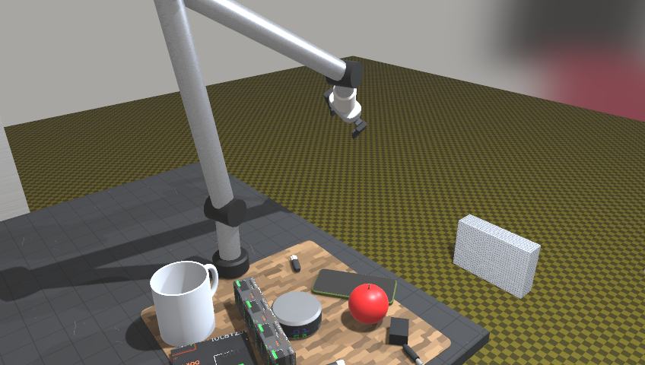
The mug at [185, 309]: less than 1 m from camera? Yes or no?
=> yes
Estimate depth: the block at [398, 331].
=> about 0.791 m
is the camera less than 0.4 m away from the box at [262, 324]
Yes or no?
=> no
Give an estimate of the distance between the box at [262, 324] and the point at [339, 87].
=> about 0.503 m
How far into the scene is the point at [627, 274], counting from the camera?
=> about 2.448 m
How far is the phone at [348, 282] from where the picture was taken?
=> about 0.924 m
